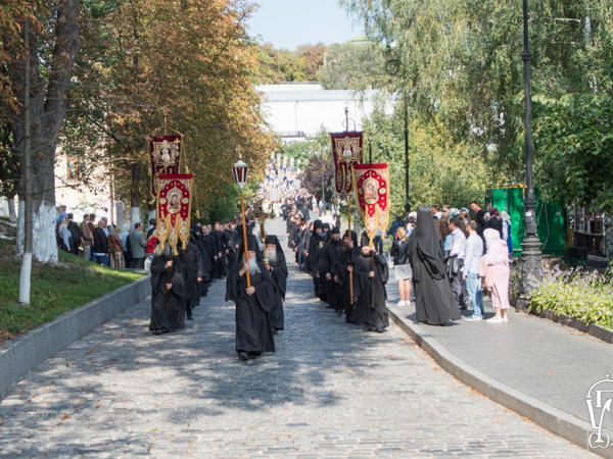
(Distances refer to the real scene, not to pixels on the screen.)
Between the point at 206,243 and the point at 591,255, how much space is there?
11.2 meters

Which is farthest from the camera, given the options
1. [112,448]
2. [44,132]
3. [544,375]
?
[44,132]

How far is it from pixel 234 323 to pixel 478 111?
12507mm

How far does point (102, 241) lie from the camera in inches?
1168

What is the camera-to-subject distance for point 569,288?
16208 mm

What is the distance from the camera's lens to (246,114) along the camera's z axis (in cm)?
4001

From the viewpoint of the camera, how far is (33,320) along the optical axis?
14.9 meters

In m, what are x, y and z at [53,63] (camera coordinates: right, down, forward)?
(-5.61, -3.68, 21.80)

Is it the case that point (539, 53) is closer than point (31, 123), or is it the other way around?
point (31, 123)

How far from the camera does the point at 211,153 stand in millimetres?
34442

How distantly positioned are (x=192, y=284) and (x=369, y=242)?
4.46 m

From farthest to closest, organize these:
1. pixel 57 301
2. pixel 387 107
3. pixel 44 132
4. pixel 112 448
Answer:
1. pixel 387 107
2. pixel 44 132
3. pixel 57 301
4. pixel 112 448

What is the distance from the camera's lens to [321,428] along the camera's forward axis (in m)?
9.24

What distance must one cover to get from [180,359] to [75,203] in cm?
4217

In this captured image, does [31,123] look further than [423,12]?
No

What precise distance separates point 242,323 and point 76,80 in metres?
16.7

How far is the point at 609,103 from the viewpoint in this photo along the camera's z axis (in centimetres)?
1858

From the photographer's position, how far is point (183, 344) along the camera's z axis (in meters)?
15.8

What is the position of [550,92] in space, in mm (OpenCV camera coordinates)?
(6154, -3471, 24911)

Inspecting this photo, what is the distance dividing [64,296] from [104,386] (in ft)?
23.2

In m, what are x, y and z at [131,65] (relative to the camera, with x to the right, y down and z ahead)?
(-5.40, -5.06, 30.32)

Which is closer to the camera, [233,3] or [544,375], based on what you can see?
[544,375]

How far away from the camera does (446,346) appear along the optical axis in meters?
14.0
